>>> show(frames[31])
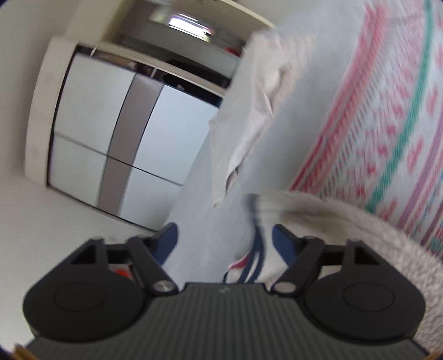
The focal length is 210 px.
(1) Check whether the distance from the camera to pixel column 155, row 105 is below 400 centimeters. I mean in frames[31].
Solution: Yes
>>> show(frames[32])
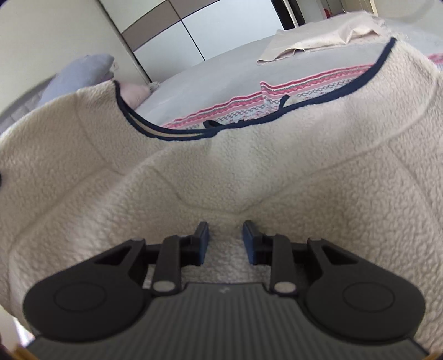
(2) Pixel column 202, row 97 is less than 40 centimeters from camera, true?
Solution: No
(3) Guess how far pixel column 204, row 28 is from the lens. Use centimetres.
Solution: About 155.6 centimeters
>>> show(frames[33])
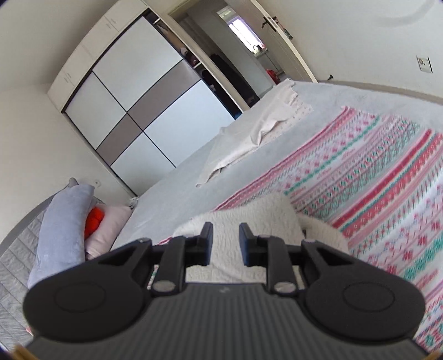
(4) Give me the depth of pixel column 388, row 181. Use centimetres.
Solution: About 24.7 centimeters
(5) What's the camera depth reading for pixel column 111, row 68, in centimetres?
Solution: About 176.0 centimeters
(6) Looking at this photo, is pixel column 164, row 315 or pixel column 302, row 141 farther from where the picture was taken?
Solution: Pixel column 302, row 141
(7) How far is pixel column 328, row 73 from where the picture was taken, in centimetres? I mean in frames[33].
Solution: About 148.6 centimeters
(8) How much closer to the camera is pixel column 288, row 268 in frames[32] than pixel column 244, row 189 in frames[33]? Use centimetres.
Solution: 50.8 centimeters
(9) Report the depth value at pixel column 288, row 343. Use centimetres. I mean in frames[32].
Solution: About 3.5 centimeters
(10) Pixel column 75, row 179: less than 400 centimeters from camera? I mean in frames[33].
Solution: Yes
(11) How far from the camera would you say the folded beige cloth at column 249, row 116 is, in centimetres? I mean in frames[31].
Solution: About 50.5 centimeters
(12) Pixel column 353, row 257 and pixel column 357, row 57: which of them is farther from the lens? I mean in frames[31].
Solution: Pixel column 357, row 57
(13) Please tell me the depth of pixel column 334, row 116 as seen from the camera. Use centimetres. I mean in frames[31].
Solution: About 26.6 centimeters
